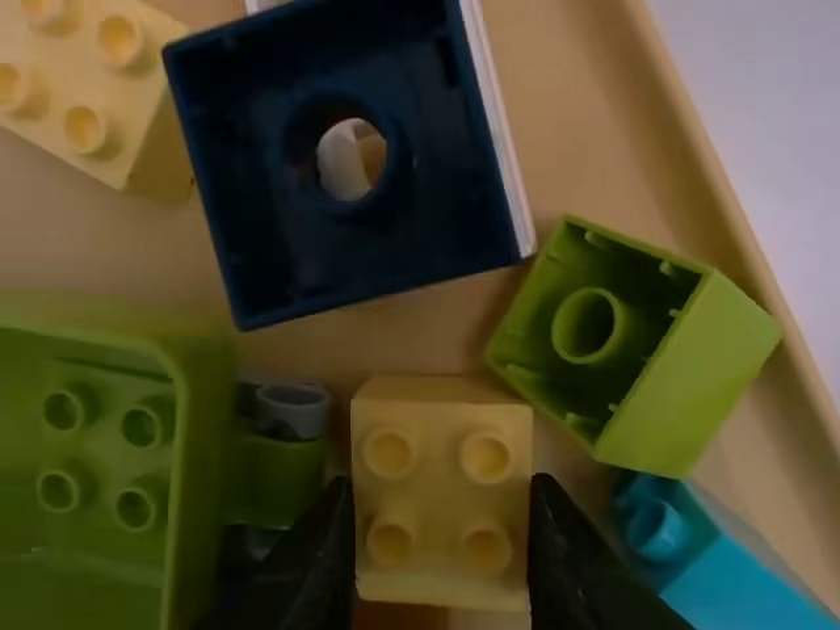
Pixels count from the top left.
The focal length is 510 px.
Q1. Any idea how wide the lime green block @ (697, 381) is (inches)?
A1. My estimate is 1.6 inches.

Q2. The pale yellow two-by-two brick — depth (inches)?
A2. Depth: 3.5 inches.

